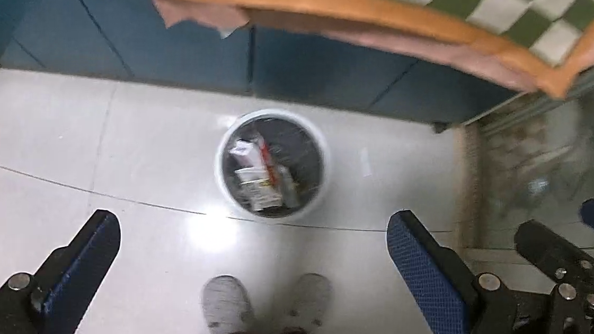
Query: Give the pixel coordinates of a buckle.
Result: I don't see any buckle in this image.
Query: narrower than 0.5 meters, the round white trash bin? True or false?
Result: true
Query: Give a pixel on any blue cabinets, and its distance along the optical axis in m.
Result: (169, 38), 0.61 meters
